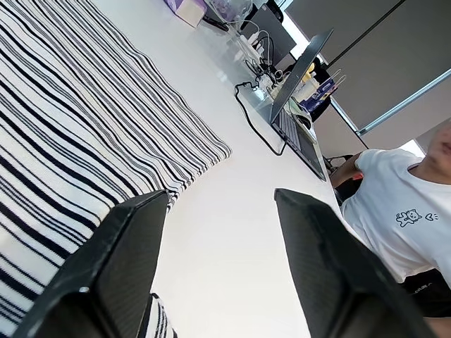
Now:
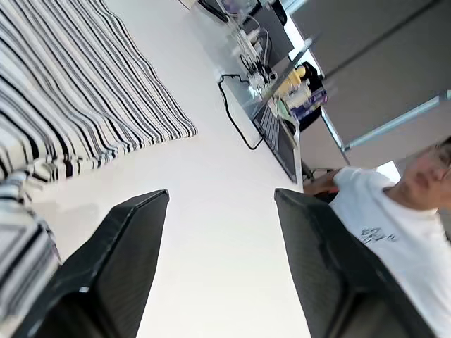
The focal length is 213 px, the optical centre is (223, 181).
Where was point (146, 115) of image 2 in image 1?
[188, 147]
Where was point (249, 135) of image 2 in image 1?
[273, 141]
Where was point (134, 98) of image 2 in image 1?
[175, 132]
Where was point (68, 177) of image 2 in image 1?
hidden
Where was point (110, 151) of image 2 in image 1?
[173, 192]
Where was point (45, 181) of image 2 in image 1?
hidden
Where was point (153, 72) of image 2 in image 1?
[183, 102]
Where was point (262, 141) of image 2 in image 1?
[286, 144]
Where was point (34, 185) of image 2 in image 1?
hidden
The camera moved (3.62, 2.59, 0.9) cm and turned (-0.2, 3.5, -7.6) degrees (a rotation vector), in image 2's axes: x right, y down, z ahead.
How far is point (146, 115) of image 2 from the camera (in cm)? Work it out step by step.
In image 1: (188, 147)
Lens distortion: small
Corrected for the turn = (188, 147) rotated by (0.2, -3.5, 7.6) degrees = (179, 141)
Parallax in x = 179 - 146 = 33 px
Pixels from centre = 179 - 223 = -44 px
Depth = (focal length * move right - pixels from centre * move ahead) / parallax = (213 * 3.62 - (-44) * 0.9) / 33 = (771.06 - (-39.6)) / 33 = 810.66 / 33 = 24.6 cm
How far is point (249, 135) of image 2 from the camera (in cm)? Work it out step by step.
In image 1: (273, 141)
Lens distortion: small
Corrected for the turn = (273, 141) rotated by (0.2, -3.5, 7.6) degrees = (264, 147)
Parallax in x = 264 - 249 = 15 px
Pixels from centre = 264 - 223 = 41 px
Depth = (focal length * move right - pixels from centre * move ahead) / parallax = (213 * 3.62 - 41 * 0.9) / 15 = (771.06 - 36.9) / 15 = 734.16 / 15 = 48.9 cm
